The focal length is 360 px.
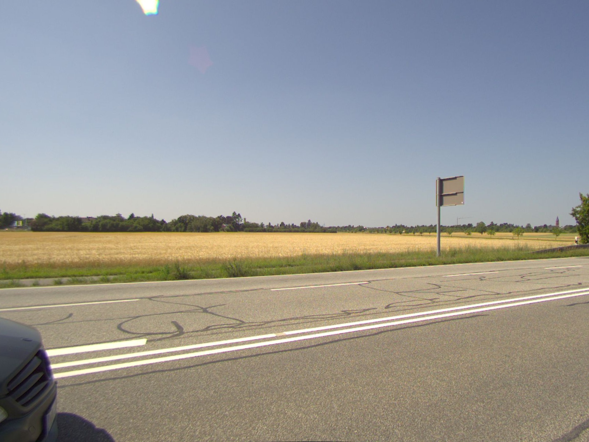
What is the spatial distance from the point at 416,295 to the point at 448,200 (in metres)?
18.2

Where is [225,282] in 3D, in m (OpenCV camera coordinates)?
(-1.93, 1.68, 10.38)

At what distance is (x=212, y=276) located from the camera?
1249 cm

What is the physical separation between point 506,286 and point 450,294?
204 centimetres

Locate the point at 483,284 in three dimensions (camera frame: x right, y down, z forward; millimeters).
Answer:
(4937, 1586, 9214)

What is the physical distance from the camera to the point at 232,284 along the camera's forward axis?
9691mm

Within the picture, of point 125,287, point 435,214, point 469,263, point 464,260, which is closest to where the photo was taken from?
point 125,287

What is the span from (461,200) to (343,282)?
16.1m

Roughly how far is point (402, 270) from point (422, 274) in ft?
5.51

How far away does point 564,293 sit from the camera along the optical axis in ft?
25.3

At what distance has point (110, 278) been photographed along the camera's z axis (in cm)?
1210

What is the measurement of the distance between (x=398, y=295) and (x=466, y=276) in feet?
14.0

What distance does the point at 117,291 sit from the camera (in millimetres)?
8793

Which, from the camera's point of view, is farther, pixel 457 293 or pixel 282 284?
pixel 282 284

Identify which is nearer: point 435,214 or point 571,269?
point 571,269

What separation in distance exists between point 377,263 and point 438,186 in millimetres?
11713

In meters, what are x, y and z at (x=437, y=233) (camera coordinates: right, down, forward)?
(9.76, 0.84, 24.21)

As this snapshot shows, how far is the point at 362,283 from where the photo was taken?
31.5ft

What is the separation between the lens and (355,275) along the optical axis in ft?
38.2

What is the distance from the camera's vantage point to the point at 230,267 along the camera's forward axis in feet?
42.5

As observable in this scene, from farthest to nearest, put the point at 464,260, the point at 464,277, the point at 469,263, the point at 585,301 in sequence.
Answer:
the point at 464,260
the point at 469,263
the point at 464,277
the point at 585,301

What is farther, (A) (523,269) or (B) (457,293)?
(A) (523,269)

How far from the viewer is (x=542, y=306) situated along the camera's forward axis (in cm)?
649
